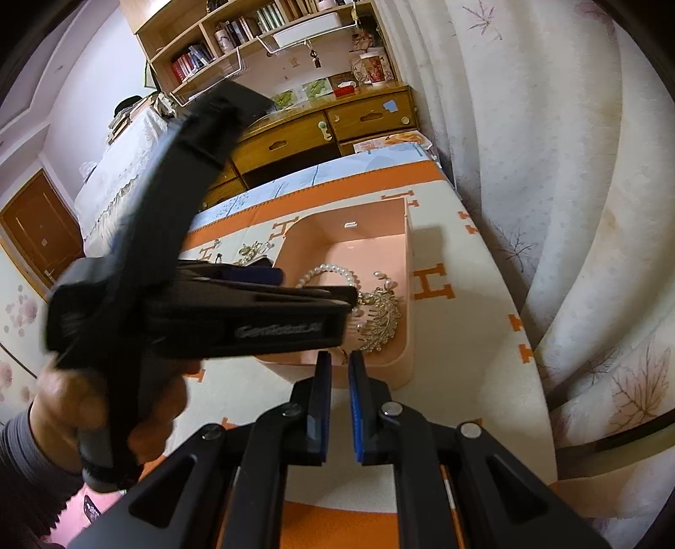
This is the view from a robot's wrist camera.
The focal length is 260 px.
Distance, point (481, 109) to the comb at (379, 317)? 31.4 centimetres or so.
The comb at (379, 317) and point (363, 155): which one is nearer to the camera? the comb at (379, 317)
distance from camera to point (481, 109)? Maybe 24.5 centimetres.
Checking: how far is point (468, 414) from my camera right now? Point (468, 414) sits about 14.8 centimetres away.
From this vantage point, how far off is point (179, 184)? 6.6 centimetres.
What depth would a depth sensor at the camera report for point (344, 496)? About 13.8 centimetres.
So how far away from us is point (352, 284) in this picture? 25.4 centimetres from the camera.
